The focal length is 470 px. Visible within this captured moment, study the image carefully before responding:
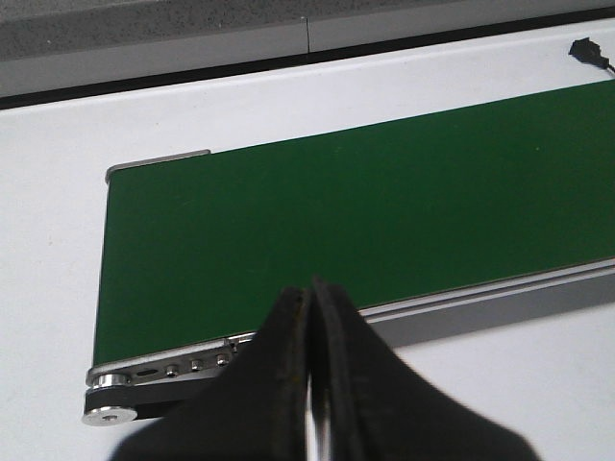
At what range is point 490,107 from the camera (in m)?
0.374

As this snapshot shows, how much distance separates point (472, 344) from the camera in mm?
332

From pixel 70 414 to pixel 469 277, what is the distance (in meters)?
0.275

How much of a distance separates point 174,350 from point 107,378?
0.038 m

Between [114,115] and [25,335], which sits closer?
[25,335]

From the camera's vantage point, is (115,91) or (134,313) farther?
(115,91)

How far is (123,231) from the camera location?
1.055 feet

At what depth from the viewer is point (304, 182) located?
1.111 ft

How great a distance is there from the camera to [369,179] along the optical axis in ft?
1.105

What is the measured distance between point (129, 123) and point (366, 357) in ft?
1.554

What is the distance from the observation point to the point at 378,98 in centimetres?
49.4

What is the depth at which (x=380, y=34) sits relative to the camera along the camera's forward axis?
53.4 centimetres

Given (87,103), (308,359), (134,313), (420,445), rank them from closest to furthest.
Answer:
(420,445)
(308,359)
(134,313)
(87,103)

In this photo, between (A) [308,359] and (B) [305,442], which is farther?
(A) [308,359]

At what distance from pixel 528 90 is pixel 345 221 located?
0.960 feet

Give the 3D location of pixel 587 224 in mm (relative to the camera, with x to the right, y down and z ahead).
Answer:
(178, 10, 303)

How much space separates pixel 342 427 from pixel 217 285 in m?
0.238

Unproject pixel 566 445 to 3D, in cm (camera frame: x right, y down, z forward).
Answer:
(15.8, 14.4, 29.0)

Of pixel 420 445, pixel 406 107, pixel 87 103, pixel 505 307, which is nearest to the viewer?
pixel 420 445

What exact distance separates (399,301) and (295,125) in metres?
0.252

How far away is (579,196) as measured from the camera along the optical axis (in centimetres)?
31.7

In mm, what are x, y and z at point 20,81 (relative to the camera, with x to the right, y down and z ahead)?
(-305, -136, 503)

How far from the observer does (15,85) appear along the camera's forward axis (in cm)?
50.6
